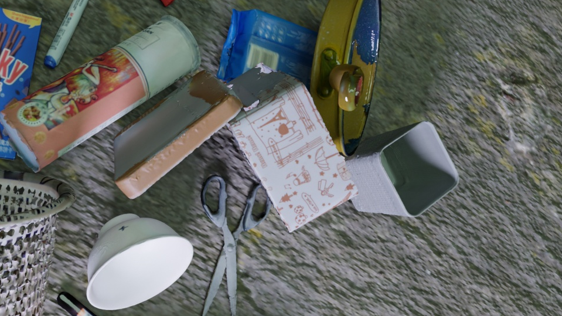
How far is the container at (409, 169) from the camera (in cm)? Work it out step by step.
Endpoints: (348, 169), (456, 169)
Actual size ~ 13.5 cm
Apparent size = 456 - 348 = 108 px
Focal length ~ 540 px
Depth = focal length * actual size / apparent size = 540 * 13.5 / 108 = 67.5 cm
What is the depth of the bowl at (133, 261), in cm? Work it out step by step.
Endpoints: (88, 259), (191, 259)
Actual size ~ 11.1 cm
Apparent size = 191 - 88 = 103 px
Depth = focal length * actual size / apparent size = 540 * 11.1 / 103 = 58.2 cm
